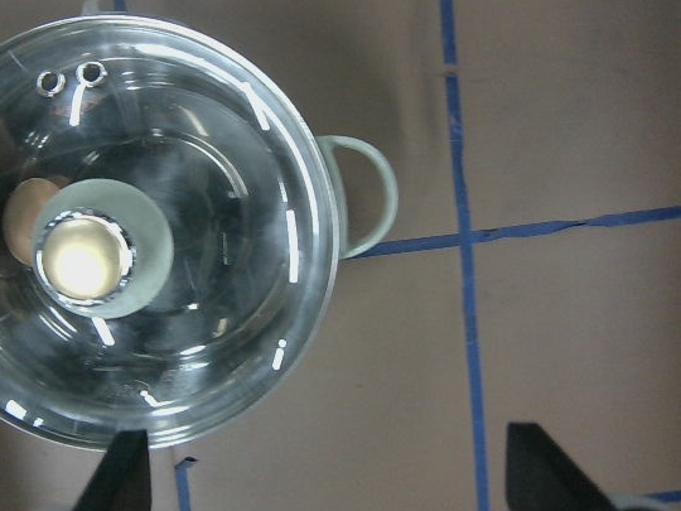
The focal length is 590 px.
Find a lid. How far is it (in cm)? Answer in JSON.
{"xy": [141, 104], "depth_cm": 39.0}
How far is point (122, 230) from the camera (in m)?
0.267
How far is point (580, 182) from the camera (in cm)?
45.4
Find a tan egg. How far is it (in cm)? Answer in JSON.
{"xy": [32, 194], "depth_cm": 38.0}
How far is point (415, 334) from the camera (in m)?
0.467
